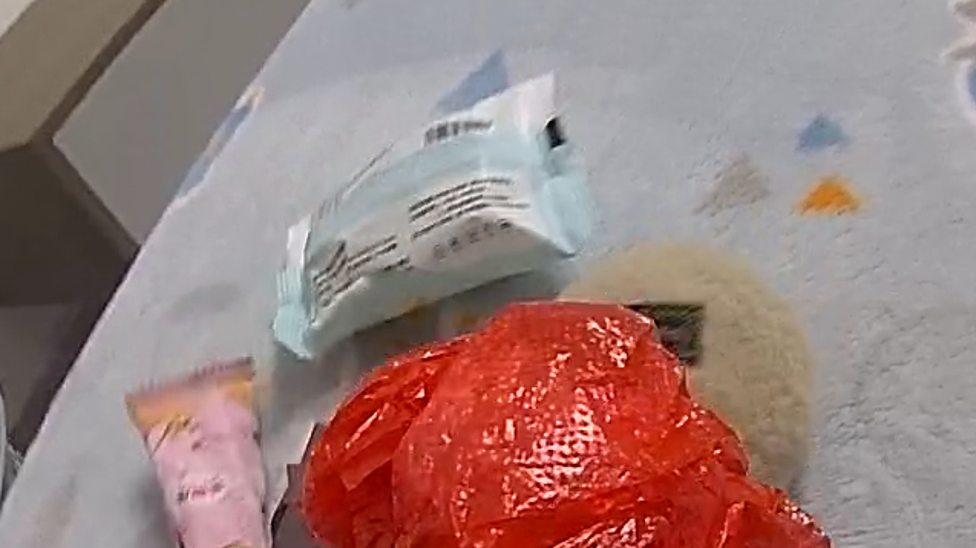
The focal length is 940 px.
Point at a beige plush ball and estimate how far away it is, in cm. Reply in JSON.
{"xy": [739, 339], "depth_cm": 19.6}
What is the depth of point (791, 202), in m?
0.265
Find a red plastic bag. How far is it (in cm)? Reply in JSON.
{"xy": [543, 512], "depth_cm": 10.4}
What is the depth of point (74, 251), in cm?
76.2
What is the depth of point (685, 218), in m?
0.276
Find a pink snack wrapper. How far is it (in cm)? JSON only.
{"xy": [193, 421], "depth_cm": 24.6}
